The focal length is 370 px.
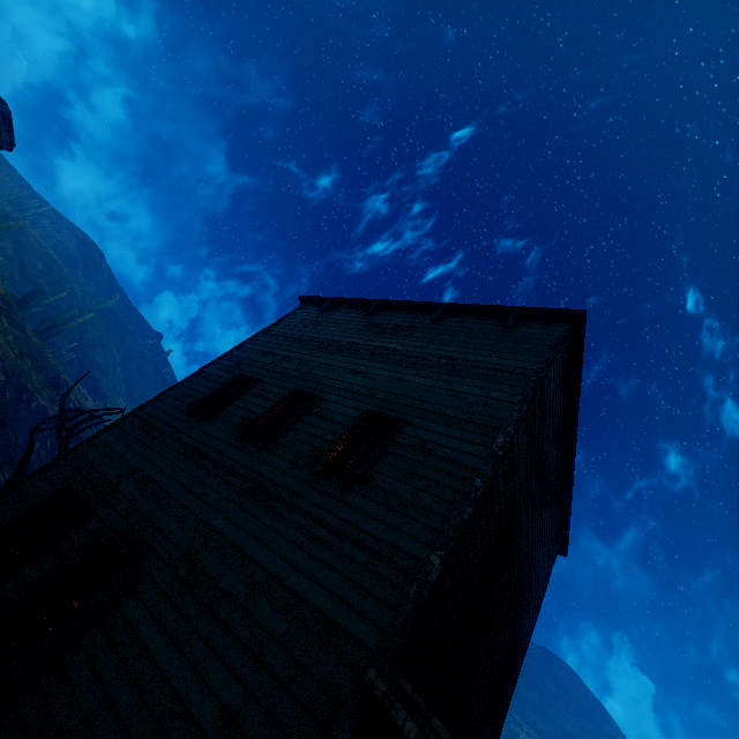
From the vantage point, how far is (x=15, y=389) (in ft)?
74.9

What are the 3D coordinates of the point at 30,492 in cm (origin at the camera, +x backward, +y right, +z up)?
(-699, -641, -233)

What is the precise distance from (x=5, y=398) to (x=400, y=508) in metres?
27.3

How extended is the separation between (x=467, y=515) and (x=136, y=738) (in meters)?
3.83

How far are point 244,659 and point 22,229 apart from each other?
72.2 metres

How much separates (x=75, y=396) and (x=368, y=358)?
33552 millimetres

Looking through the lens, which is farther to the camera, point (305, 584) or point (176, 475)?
point (176, 475)

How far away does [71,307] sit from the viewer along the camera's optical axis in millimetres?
52938

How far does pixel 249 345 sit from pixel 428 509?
24.8 ft

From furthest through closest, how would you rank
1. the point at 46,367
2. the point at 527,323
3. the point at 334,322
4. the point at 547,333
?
1. the point at 46,367
2. the point at 334,322
3. the point at 527,323
4. the point at 547,333

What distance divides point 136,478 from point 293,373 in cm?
359

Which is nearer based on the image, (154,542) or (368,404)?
(154,542)

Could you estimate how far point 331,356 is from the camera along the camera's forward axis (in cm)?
880

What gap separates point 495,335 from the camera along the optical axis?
25.8 ft

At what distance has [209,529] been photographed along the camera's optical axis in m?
5.24

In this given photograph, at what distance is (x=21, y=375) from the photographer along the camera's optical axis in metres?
23.9

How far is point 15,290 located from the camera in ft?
152

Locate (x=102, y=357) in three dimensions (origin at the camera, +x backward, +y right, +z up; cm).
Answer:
(-5581, -4038, 183)

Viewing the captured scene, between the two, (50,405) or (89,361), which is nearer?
(50,405)

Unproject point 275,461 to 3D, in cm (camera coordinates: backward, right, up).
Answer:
(-612, -156, -152)

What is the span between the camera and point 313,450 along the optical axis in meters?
6.12

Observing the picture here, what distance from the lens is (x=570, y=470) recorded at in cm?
967

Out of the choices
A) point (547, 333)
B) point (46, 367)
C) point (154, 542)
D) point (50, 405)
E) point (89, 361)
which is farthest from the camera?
point (89, 361)
